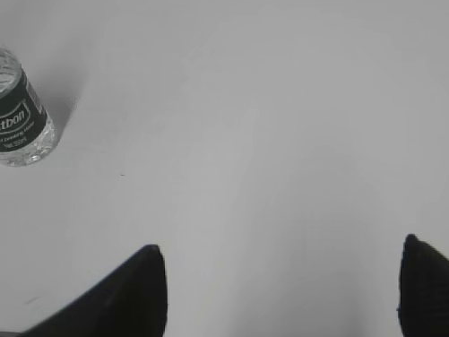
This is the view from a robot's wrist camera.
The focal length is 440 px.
Checking: how far is the bottle from my camera right now? Answer in a sentence.

The depth is 36.2 centimetres.

How far is the bottle laterally from where the fingertips are? Answer in a sentence.

It comes to 20.4 centimetres to the left.

